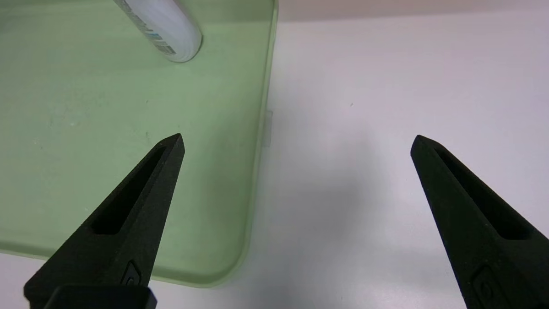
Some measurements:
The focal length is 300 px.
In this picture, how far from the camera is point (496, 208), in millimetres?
About 81 mm
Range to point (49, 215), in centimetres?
About 26.1 cm
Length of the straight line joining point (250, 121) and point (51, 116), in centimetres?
About 20.7 cm
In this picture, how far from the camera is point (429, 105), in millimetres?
About 223 mm
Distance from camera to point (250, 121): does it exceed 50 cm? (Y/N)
N
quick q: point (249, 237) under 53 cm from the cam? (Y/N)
Y
